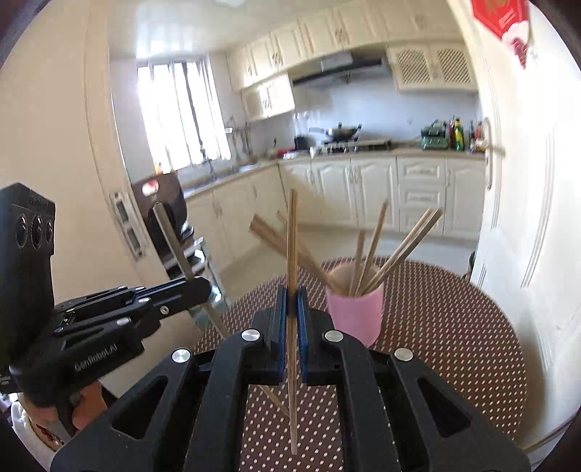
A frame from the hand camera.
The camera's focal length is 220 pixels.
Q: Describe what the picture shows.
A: A black gripper reaches over a dark dotted surface where thin wooden sticks stand in and around a cup, with a kitchen of pale cabinets in the background.
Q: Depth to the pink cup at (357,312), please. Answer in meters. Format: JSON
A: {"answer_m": 0.27}
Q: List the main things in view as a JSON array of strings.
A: ["pink cup", "wooden sticks", "dotted dark mat", "black gripper", "white cabinets", "kitchen counter", "range hood", "window", "bottles"]
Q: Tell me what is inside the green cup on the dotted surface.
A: The cup is pink; it holds wooden sticks.
